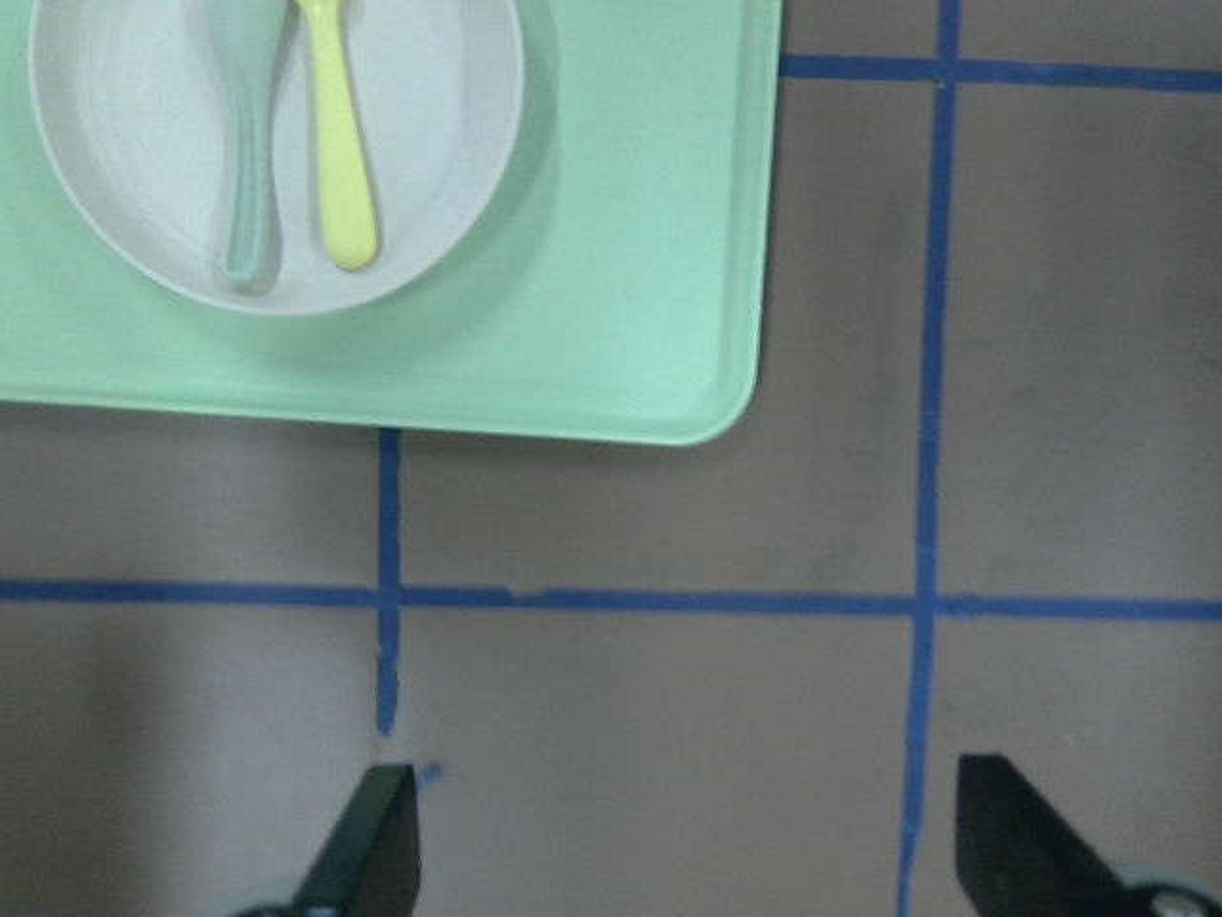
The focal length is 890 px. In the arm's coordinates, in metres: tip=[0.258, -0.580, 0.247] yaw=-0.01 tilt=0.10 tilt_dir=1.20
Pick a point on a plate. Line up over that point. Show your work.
Plate: at (125, 81)
Spot straight below the gripper: (628, 582)
Error right in the picture ≈ -0.212 m
Error up in the picture ≈ 0.224 m
Picture right, in the arm's axes = (cos(yaw), sin(yaw)) = (cos(-0.01), sin(-0.01)) = (1.000, -0.010)
Picture up, in the arm's axes = (-sin(yaw), cos(yaw)) = (0.010, 1.000)
Move = error right * picture right + error up * picture up = -0.212 * (1.000, -0.010) + 0.224 * (0.010, 1.000) = (-0.210, 0.226) m
New position = tip + move = (0.258, -0.580) + (-0.210, 0.226) = (0.048, -0.354) m
Length of the move = sqrt((-0.210)^2 + 0.226^2) = 0.309 m
Lined up before the move (within 0.02 m)? 0.309 >= 0.02, so no
